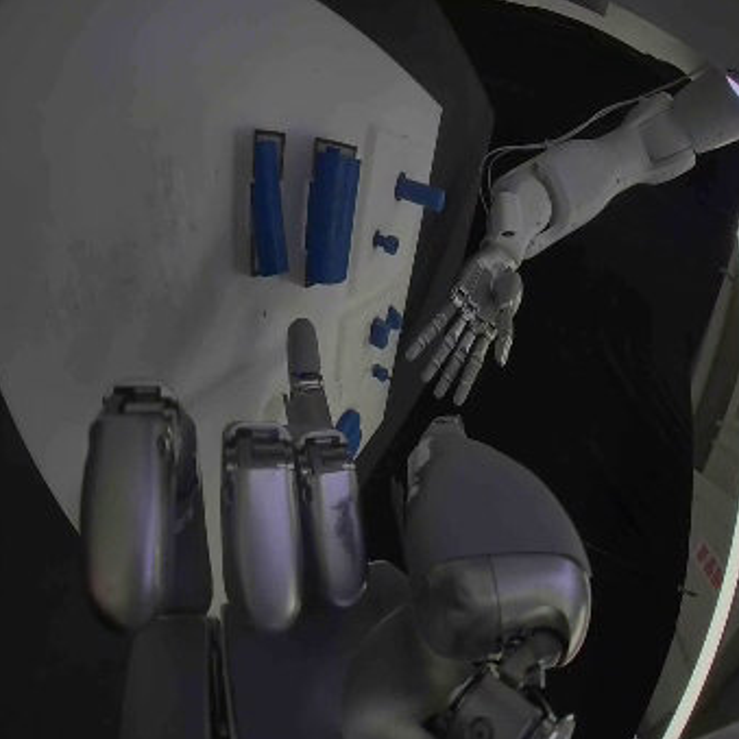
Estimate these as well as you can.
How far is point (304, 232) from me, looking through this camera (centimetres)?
The camera is 18.0 cm from point (304, 232).

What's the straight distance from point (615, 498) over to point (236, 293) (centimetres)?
Around 117.8 cm.

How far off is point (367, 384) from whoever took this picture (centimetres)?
I'd say 37.6 cm.

